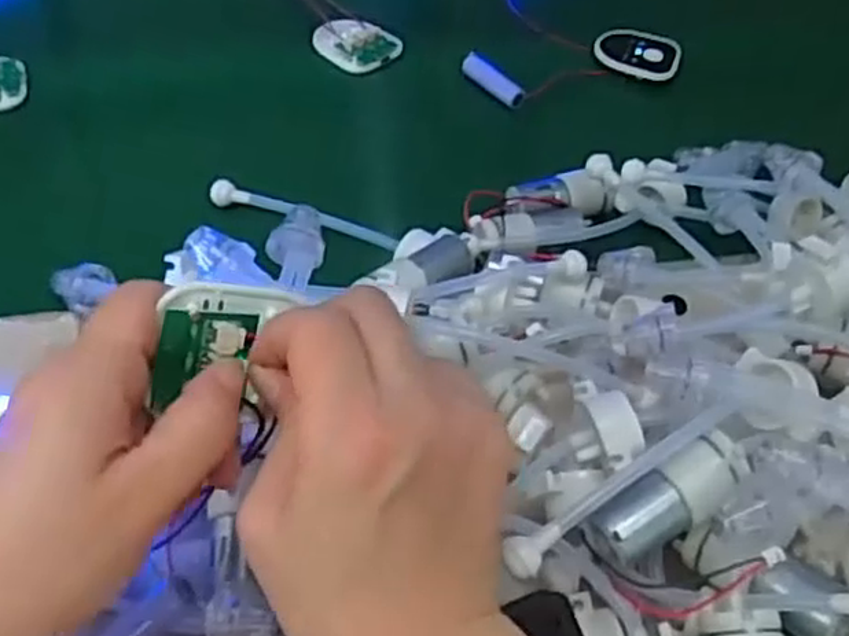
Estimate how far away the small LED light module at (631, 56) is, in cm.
64.2
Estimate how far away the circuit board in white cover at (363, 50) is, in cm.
62.1
